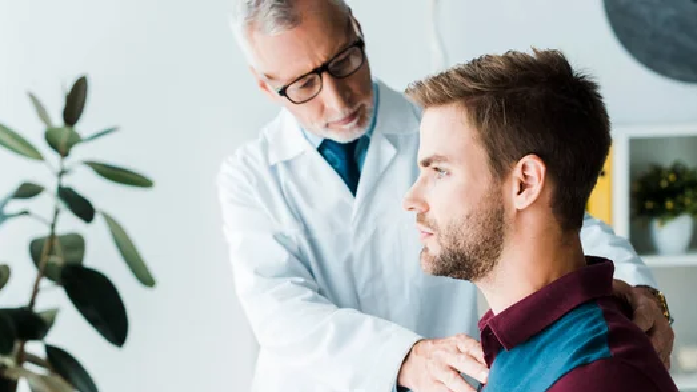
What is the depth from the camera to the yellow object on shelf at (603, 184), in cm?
250.4
